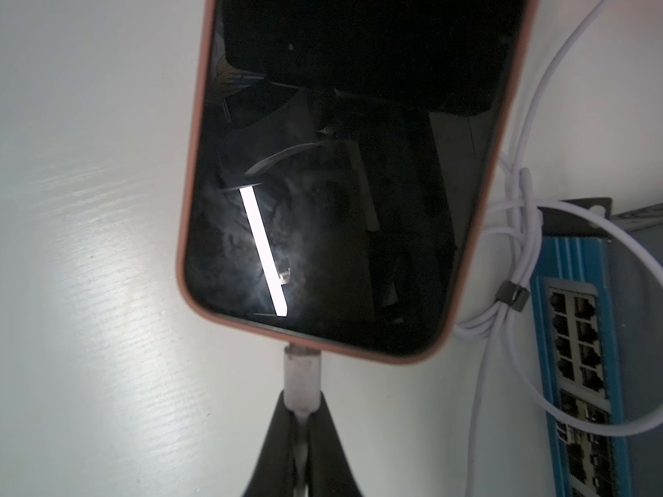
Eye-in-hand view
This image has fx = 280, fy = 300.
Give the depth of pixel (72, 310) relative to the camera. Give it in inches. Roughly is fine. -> Depth: 5 in.
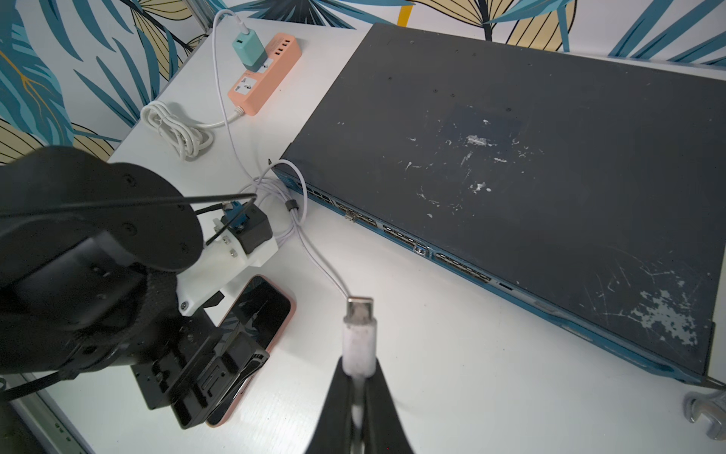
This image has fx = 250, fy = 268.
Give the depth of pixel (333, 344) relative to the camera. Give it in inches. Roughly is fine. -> Depth: 11 in.
